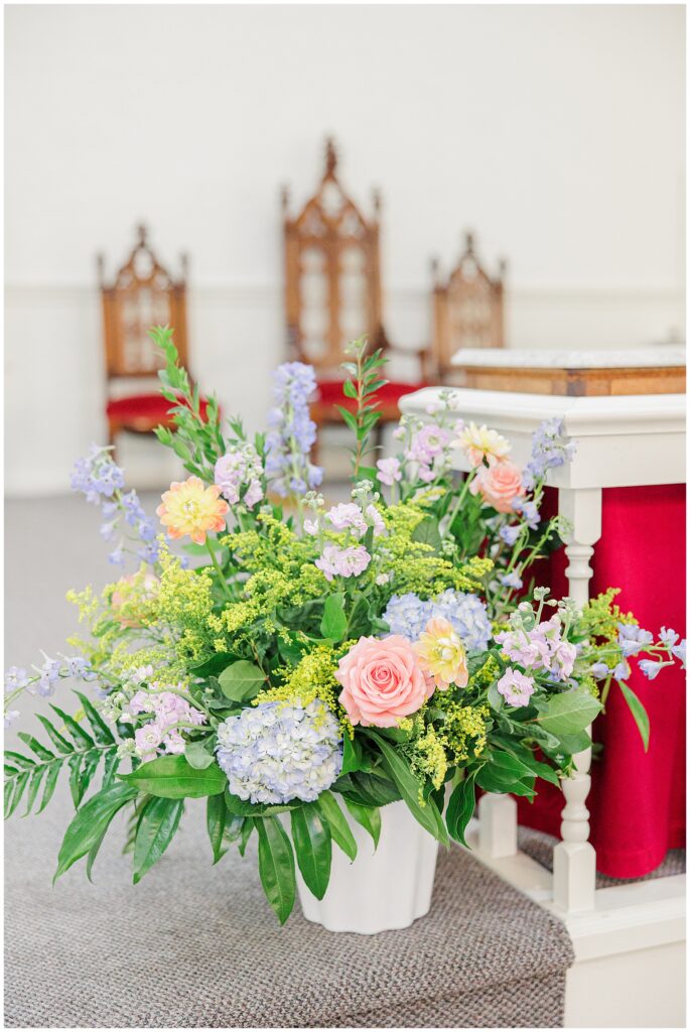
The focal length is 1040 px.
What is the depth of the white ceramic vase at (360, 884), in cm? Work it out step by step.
Edges: (296, 876), (435, 875)
True size ≈ 17.8 cm
Apparent size = √((435 − 296)² + (876 − 875)²) = 139 px
Distance = focal length × true size ÷ apparent size = 1040 × 17.8 ÷ 139 = 133.2 cm
